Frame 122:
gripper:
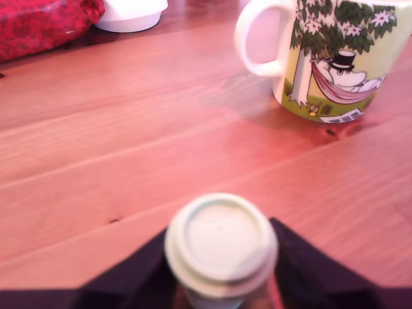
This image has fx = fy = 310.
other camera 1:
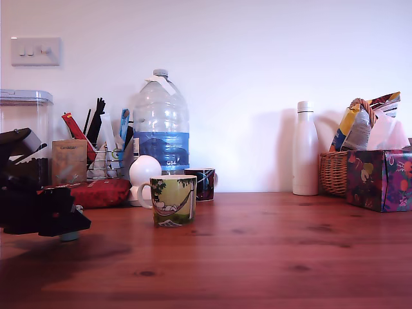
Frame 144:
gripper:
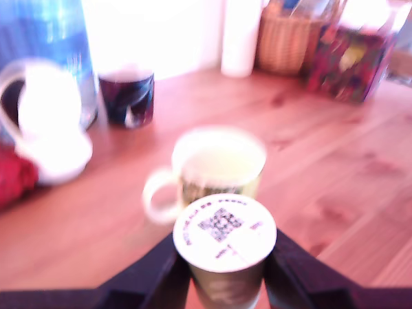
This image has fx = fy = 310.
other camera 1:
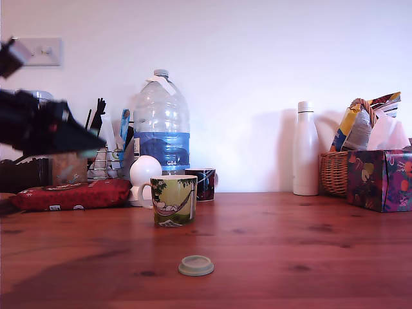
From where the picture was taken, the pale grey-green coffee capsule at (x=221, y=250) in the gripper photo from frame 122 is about 9.6 cm away.
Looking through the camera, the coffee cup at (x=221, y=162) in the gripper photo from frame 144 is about 31.4 cm away.
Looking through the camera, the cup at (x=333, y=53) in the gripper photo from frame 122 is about 17.4 cm away.
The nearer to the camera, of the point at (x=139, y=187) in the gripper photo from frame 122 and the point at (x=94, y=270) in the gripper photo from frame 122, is the point at (x=94, y=270) in the gripper photo from frame 122.
